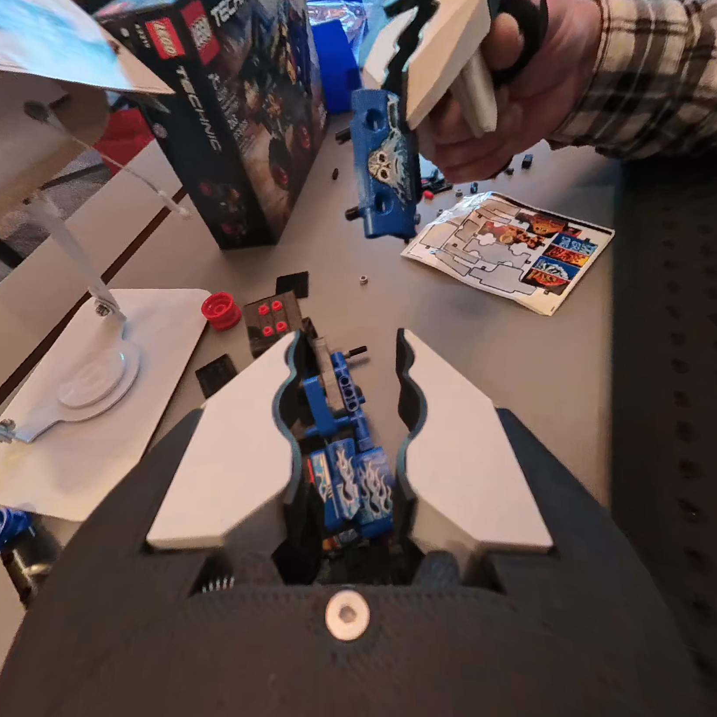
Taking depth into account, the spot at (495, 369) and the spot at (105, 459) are 307 millimeters apart.
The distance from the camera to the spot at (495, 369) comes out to 260 millimeters.
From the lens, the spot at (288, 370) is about 107 millimeters away.
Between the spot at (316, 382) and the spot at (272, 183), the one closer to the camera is the spot at (316, 382).
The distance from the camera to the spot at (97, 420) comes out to 292 millimeters.
